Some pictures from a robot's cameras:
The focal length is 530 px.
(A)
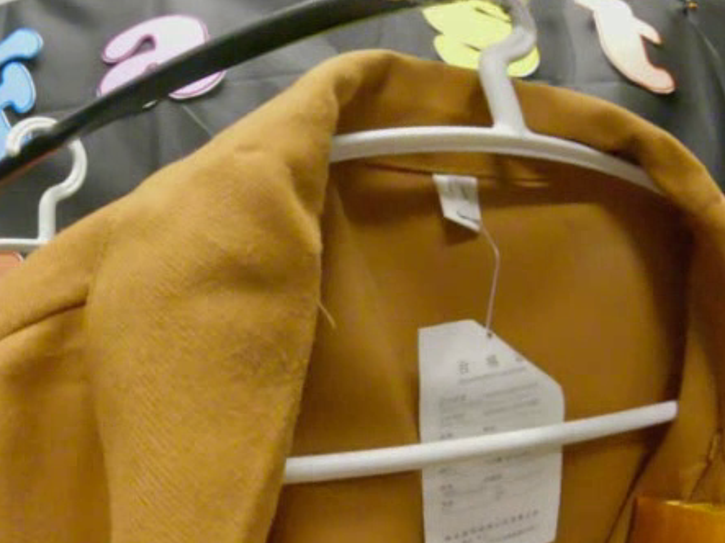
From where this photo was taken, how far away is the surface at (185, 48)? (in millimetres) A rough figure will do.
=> About 743 millimeters from the camera.
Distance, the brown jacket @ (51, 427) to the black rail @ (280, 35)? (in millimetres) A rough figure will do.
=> approx 175 millimeters
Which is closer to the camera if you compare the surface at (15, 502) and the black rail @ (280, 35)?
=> The surface at (15, 502) is closest.
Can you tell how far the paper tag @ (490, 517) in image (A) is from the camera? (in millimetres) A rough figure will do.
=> Roughly 143 millimeters from the viewpoint.
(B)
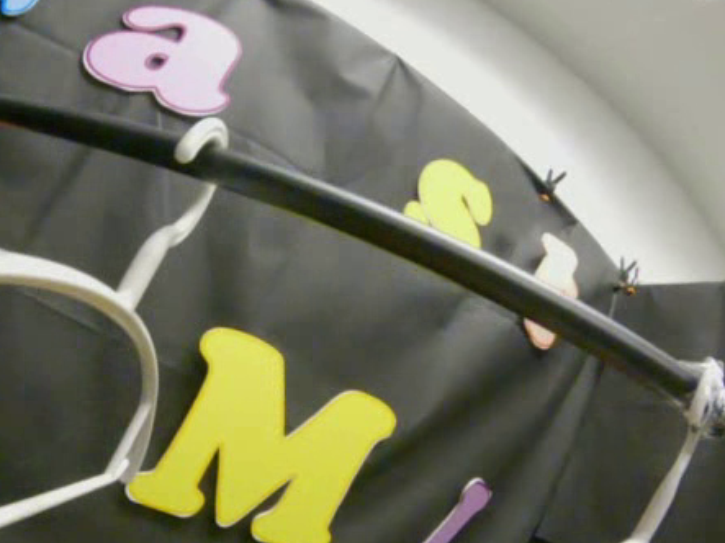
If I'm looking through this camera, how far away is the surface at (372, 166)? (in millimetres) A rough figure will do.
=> Roughly 808 millimeters.
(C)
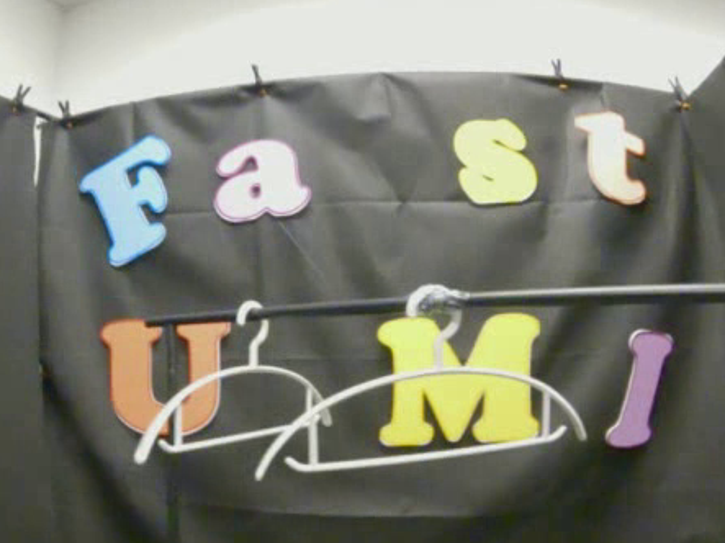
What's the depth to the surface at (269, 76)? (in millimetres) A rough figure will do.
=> It's about 1188 millimeters away.
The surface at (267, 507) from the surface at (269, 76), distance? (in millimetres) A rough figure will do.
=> Best guess: 1105 millimeters.
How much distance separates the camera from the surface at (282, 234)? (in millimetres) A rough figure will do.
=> 1090 millimeters, roughly.
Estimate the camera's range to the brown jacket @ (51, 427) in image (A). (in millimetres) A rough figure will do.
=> Depth: 89 millimeters.
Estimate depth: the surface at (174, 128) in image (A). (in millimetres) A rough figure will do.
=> Looks like 711 millimeters.
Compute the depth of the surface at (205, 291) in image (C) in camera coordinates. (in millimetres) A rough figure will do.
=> Approximately 1074 millimeters.
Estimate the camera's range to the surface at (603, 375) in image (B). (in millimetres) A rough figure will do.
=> Somewhere near 1092 millimeters.
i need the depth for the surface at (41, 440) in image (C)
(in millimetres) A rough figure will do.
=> The depth is 978 millimeters.
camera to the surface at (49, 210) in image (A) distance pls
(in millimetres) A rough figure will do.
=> About 252 millimeters from the camera.
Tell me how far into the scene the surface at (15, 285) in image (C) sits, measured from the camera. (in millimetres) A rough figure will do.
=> Somewhere near 1008 millimeters.
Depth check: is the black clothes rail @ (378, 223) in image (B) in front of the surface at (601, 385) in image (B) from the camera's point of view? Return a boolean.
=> true
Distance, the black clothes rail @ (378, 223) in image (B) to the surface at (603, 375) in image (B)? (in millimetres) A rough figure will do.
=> Around 1089 millimeters.
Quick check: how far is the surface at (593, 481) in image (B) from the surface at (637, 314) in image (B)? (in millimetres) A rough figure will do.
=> The distance is about 438 millimeters.
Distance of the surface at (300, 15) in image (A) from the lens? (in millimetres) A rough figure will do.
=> The depth is 180 millimeters.
